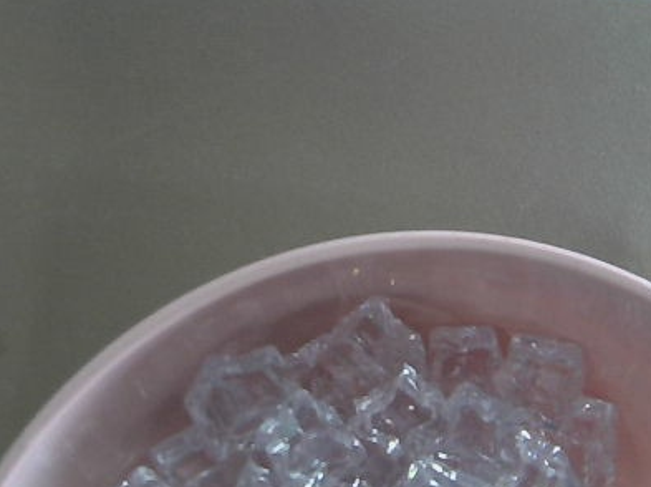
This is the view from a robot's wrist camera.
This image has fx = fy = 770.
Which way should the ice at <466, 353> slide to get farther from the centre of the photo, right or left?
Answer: right
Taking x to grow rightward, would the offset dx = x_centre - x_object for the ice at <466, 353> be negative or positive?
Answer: negative
